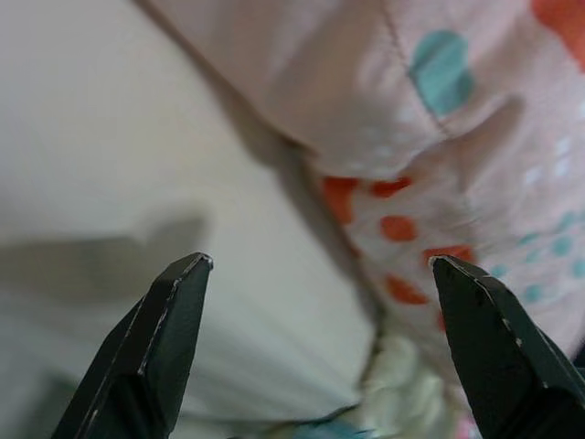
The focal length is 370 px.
From the lens, the spot at pixel (153, 376) is about 2.7 in away.
From the lens, the spot at pixel (264, 177) is about 6.9 in away.
From the lens, the spot at pixel (567, 224) is about 7.0 in away.
From the lens, the spot at pixel (270, 21) is about 4.5 in away.
